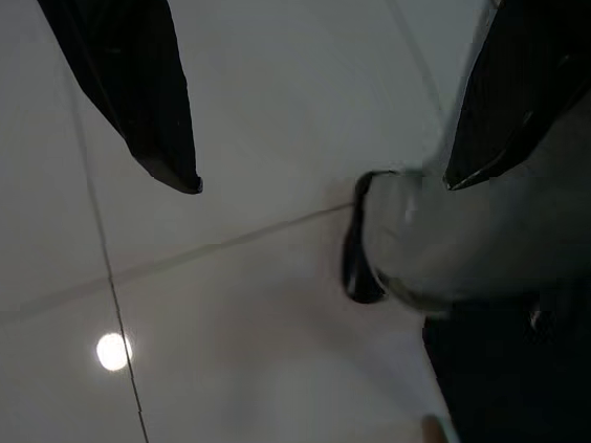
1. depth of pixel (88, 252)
59.5cm.
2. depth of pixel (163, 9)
8.1cm.
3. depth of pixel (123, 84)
6.9cm.
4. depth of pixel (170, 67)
8.7cm.
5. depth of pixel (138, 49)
7.0cm.
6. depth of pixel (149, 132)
7.8cm.
